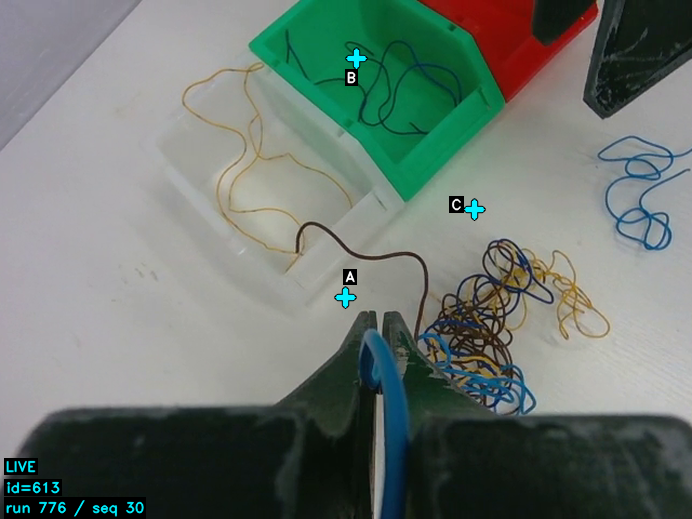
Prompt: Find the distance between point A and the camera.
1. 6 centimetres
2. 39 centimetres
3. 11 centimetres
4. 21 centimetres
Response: 2. 39 centimetres

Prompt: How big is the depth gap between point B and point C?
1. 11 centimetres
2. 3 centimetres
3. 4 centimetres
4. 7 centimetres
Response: 4. 7 centimetres

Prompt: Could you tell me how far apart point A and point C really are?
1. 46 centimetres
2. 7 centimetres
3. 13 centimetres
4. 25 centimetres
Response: 3. 13 centimetres

